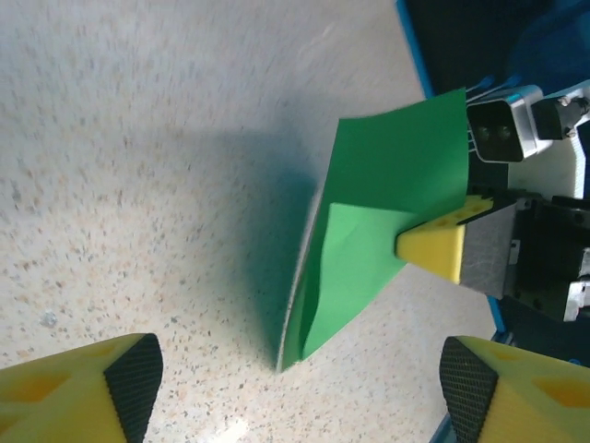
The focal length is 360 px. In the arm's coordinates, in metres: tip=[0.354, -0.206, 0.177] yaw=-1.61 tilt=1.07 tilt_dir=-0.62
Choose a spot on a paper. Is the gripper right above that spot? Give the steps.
Paper: at (387, 203)
Spot straight below the gripper: (95, 350)
Error right in the picture ≈ 0.118 m
Error up in the picture ≈ 0.090 m
Picture right, in the arm's axes = (cos(yaw), sin(yaw)) = (cos(-1.61), sin(-1.61)) = (-0.039, -0.999)
Picture up, in the arm's axes = (-sin(yaw), cos(yaw)) = (0.999, -0.039)
Move = error right × picture right + error up × picture up = 0.118 × (-0.039, -0.999) + 0.090 × (0.999, -0.039) = (0.085, -0.121) m
Target = tip + move = (0.354, -0.206) + (0.085, -0.121) = (0.439, -0.327) m
Length of the move = √(0.085² + (-0.121)²) = 0.148 m
Lined up (within 0.02 m)? 0.148 ≥ 0.02, so no
